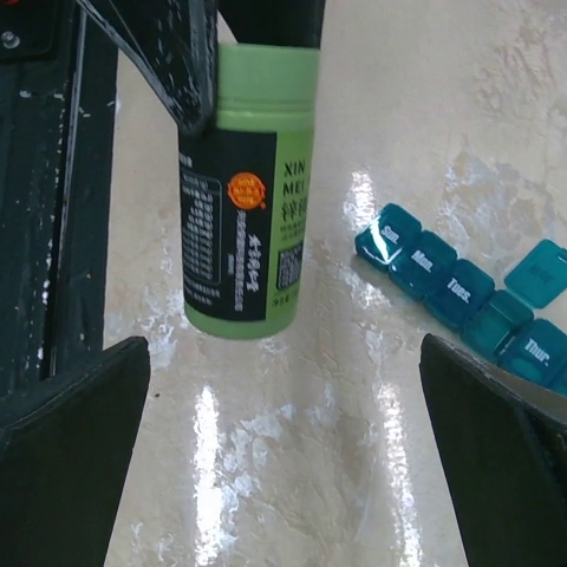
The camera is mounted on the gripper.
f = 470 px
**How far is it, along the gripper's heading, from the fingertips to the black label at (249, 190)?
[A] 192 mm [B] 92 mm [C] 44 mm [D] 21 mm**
C

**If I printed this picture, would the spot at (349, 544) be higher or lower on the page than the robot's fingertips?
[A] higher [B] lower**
B

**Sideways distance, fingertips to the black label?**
12 mm left

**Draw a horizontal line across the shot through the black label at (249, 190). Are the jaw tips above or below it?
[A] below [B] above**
A

